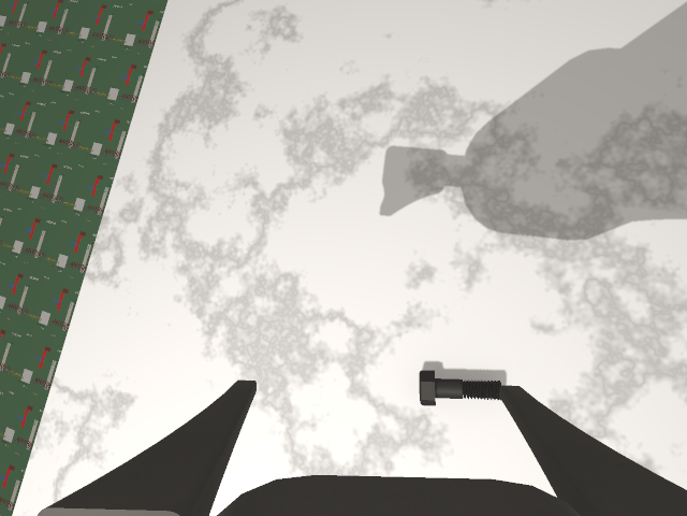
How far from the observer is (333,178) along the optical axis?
0.985 feet

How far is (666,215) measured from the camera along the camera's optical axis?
25.2 cm

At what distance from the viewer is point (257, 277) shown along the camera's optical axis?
305mm

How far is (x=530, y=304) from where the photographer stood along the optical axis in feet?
0.862

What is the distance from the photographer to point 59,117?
58.81 inches

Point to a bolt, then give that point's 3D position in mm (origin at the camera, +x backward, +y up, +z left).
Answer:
[454, 388], at (-253, -79, -67)

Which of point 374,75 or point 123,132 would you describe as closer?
point 374,75

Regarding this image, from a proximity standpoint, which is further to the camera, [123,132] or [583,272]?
[123,132]

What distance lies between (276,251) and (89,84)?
1.576 meters

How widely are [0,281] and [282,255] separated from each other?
5.426 feet

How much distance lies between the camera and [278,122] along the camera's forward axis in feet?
1.032

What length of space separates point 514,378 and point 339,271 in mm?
132

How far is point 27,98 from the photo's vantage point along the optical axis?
1.536m

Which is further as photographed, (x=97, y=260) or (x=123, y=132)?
(x=123, y=132)

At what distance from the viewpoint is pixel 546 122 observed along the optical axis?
27.3 centimetres

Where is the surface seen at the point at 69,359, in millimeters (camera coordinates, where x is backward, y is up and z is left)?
(-332, -81, 218)

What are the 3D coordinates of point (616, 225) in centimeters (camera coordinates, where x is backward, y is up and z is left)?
(-25.7, 2.0, -16.8)

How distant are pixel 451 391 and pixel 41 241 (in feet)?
5.397
